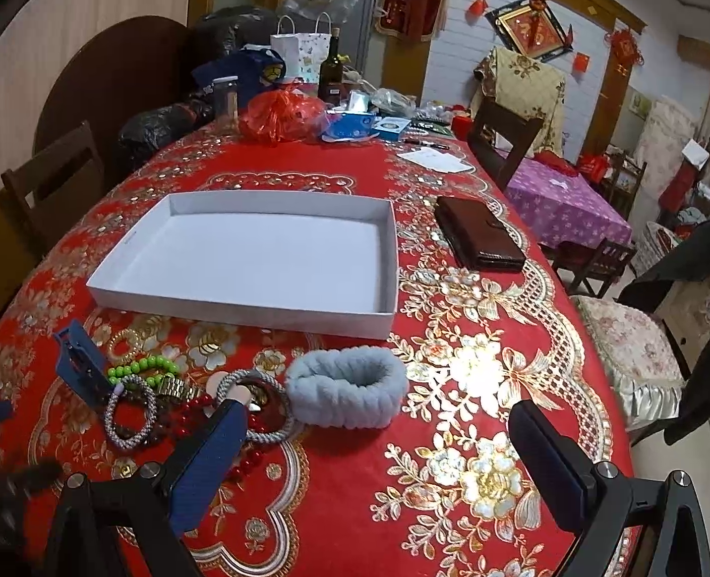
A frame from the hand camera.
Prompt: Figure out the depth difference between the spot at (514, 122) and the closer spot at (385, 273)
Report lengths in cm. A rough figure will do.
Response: 35 cm

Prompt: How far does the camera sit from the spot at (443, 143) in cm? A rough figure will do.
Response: 81 cm

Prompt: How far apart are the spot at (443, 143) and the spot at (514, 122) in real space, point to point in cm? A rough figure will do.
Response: 22 cm

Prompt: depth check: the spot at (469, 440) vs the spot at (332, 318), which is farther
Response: The spot at (332, 318)

